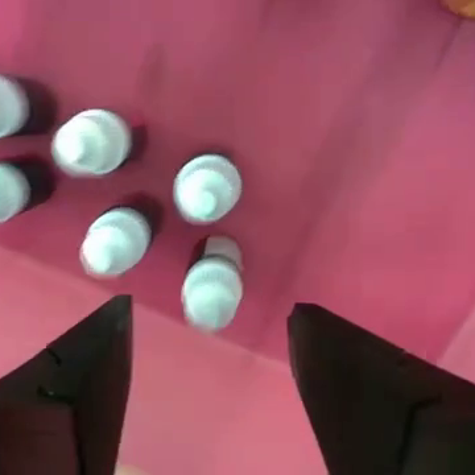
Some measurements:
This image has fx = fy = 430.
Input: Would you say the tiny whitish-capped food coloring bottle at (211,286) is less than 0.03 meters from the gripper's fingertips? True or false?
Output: true
